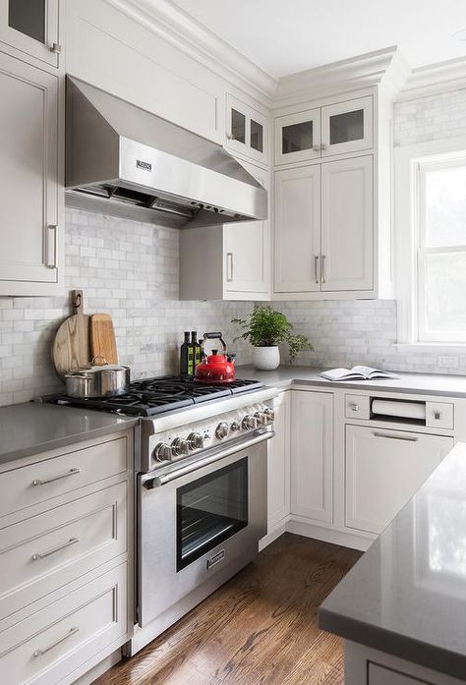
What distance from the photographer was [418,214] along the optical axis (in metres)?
3.46

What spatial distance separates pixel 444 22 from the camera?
2.65m

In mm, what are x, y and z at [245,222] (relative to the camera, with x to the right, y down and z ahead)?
(74, -721, 3137)

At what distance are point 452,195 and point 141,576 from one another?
9.51 feet

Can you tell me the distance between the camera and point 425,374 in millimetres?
3305

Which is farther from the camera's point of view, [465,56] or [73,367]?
[465,56]

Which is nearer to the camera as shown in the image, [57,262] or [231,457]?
[57,262]

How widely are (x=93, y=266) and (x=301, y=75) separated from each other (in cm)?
181

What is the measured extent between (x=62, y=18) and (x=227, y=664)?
8.55 ft

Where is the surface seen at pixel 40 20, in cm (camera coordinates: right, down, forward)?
(-73, -123, 199)

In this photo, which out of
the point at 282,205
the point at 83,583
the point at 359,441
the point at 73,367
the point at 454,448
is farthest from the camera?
the point at 282,205

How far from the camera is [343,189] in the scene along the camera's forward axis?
325 cm

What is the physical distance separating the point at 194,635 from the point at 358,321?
2.23m

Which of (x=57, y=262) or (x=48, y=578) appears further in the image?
(x=57, y=262)

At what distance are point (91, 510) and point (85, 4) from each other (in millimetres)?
2016

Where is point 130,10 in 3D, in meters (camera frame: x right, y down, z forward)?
(-0.46, -1.49, 2.34)

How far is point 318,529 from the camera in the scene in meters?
3.13

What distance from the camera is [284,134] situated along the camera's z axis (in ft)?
11.4

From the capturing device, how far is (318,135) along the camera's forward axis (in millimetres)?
3324

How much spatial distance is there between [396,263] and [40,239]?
7.65ft

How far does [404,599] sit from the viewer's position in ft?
2.29

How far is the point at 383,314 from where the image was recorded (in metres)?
3.53

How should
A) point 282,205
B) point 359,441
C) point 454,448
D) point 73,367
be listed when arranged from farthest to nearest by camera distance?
point 282,205 > point 359,441 > point 73,367 > point 454,448
